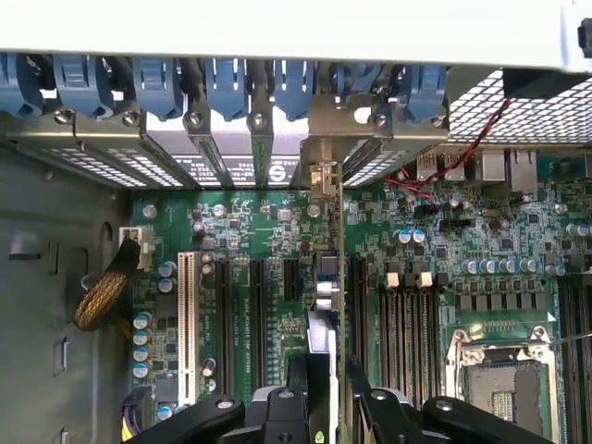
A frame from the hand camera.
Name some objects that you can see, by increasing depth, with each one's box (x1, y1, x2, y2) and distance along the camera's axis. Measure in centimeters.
blue plastic clip: [53, 55, 114, 119], 10.1 cm
blue plastic clip: [133, 57, 183, 121], 10.2 cm
blue plastic clip: [274, 60, 314, 121], 10.5 cm
blue plastic clip: [204, 58, 248, 121], 10.6 cm
blue plastic clip: [400, 65, 447, 123], 10.9 cm
blue plastic clip: [335, 63, 381, 95], 11.1 cm
white PCI slot: [178, 253, 199, 405], 21.1 cm
black memory slot: [215, 260, 234, 395], 21.9 cm
black memory slot: [250, 259, 267, 392], 22.2 cm
black memory slot: [349, 257, 368, 372], 22.5 cm
black memory slot: [379, 285, 394, 388], 23.0 cm
green motherboard: [132, 178, 592, 442], 23.5 cm
black memory slot: [558, 276, 592, 444], 24.0 cm

